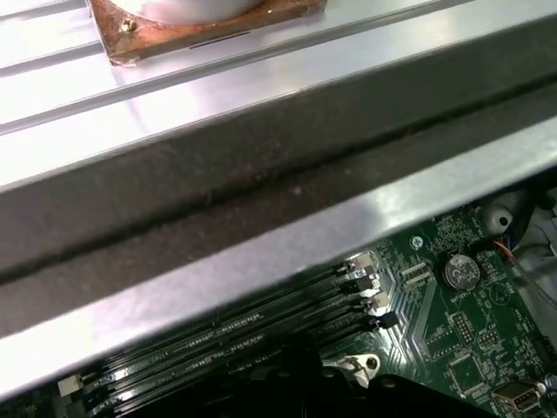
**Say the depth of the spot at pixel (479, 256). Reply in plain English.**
The camera is 19.7 cm from the spot at pixel (479, 256).

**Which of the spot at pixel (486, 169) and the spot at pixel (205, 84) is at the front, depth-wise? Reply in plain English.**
The spot at pixel (486, 169) is in front.

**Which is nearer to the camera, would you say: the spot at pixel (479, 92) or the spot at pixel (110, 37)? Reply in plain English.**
It's the spot at pixel (479, 92).

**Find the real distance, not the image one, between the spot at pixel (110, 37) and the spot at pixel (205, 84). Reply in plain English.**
Roughly 6.8 cm in a straight line.

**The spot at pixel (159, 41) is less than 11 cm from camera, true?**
No

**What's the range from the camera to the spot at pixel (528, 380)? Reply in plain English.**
It's about 17.8 cm away.

